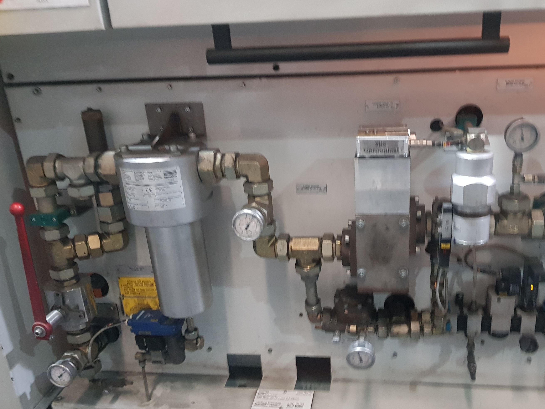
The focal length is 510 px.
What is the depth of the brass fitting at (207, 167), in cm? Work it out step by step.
Endpoints: (207, 149), (210, 184)
True size: about 7.8 cm
Size in pixels = sqrt((210 - 207)^2 + (184 - 149)^2) = 35 px
Depth = focal length * true size / size in pixels = 510 * 7.8 / 35 = 113.7 cm
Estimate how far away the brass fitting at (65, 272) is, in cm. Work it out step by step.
Endpoints: (50, 275), (78, 269)
True size: about 6.6 cm
Size in pixels = sqrt((78 - 50)^2 + (275 - 269)^2) = 29 px
Depth = focal length * true size / size in pixels = 510 * 6.6 / 29 = 116.1 cm
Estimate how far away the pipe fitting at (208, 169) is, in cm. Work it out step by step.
Endpoints: (210, 149), (210, 184)
True size: about 7.8 cm
Size in pixels = 184 - 149 = 35 px
Depth = focal length * true size / size in pixels = 510 * 7.8 / 35 = 113.7 cm
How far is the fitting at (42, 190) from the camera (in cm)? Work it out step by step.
Endpoints: (30, 195), (57, 188)
True size: about 6.5 cm
Size in pixels = sqrt((57 - 30)^2 + (195 - 188)^2) = 28 px
Depth = focal length * true size / size in pixels = 510 * 6.5 / 28 = 118.4 cm
